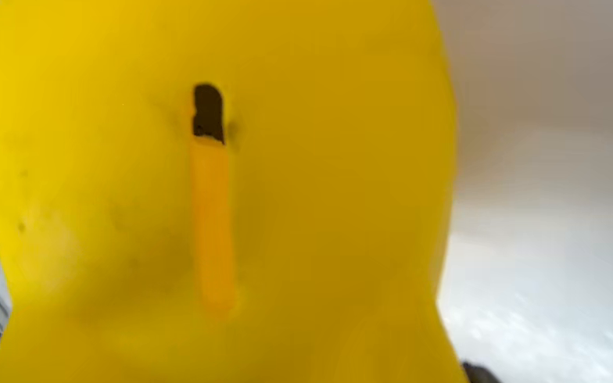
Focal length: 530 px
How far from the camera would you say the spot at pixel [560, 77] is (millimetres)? I'd estimate 132 mm.
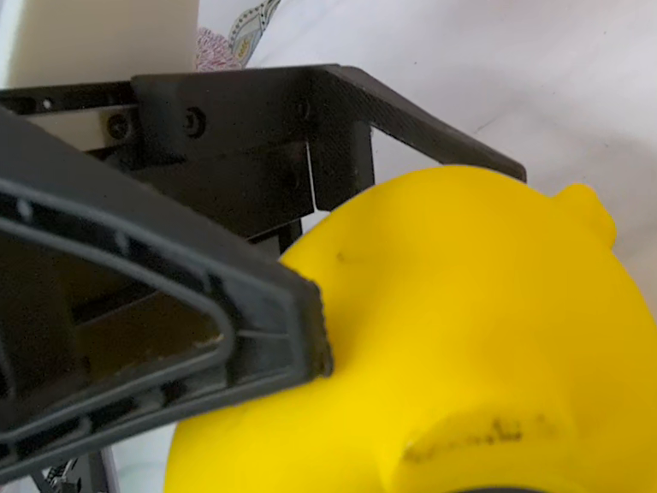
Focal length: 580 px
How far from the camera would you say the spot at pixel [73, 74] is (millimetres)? I'd estimate 153 mm.
